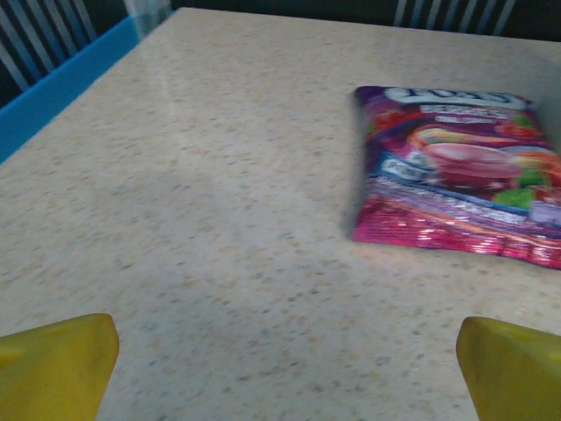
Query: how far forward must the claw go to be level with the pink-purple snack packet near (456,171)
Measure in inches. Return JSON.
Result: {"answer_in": 5}
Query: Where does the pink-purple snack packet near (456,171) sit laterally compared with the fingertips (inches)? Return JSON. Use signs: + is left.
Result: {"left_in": -4}
